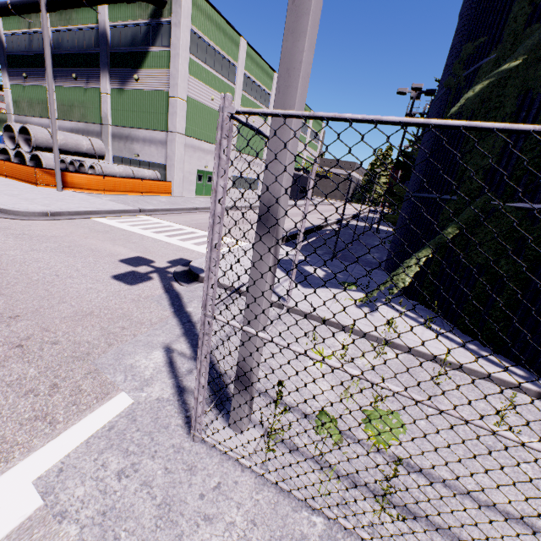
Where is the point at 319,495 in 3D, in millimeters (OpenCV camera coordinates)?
(450, 2087, 2506)

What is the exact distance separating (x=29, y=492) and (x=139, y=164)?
89.2 feet

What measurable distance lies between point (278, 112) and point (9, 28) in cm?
4417

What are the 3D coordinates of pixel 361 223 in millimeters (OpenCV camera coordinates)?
(9732, -5024, 28969)

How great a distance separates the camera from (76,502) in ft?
7.33

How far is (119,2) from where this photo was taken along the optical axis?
20359 mm

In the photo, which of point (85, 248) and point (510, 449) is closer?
point (510, 449)

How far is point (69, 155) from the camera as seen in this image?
73.6 ft

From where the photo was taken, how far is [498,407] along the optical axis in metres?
4.05

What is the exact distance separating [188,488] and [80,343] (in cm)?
289

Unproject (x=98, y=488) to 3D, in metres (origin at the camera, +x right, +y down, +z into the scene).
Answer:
(-1.47, 1.86, 2.32)

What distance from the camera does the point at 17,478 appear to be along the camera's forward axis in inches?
93.0

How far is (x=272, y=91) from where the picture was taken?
110ft

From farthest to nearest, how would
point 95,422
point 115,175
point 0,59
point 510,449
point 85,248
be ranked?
point 0,59
point 115,175
point 85,248
point 510,449
point 95,422

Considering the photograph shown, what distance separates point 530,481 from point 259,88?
37.2 meters

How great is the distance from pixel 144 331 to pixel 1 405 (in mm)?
1915

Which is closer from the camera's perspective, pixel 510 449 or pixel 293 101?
pixel 293 101

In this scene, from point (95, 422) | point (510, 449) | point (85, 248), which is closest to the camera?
point (95, 422)

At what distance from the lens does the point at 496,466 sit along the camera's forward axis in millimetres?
3100

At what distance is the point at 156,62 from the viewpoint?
70.4 ft

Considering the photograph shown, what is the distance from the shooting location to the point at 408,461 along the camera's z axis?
2975 millimetres

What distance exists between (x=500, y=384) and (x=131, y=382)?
5.83 metres

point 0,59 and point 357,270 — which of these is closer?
point 357,270
